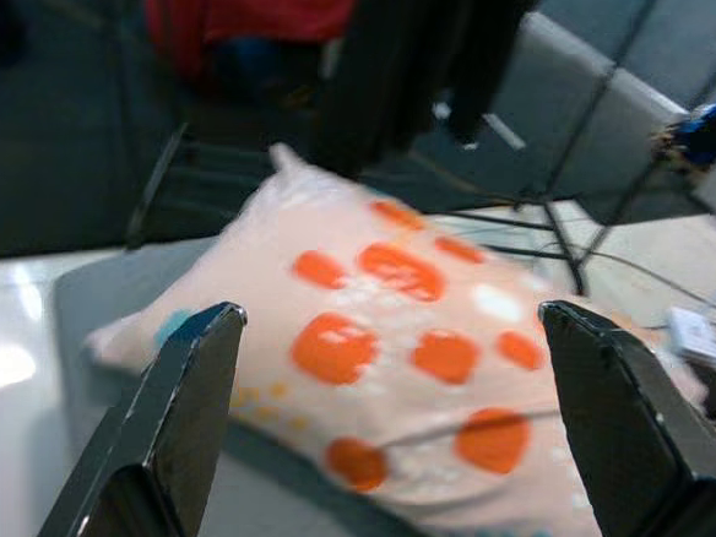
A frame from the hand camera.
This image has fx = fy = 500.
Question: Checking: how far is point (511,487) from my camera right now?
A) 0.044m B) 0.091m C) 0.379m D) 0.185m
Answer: C

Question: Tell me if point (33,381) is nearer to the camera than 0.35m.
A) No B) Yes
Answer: A

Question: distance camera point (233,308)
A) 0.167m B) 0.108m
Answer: B

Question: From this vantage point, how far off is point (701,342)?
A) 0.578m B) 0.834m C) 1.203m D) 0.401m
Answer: C

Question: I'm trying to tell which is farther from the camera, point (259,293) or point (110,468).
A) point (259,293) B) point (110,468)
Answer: A

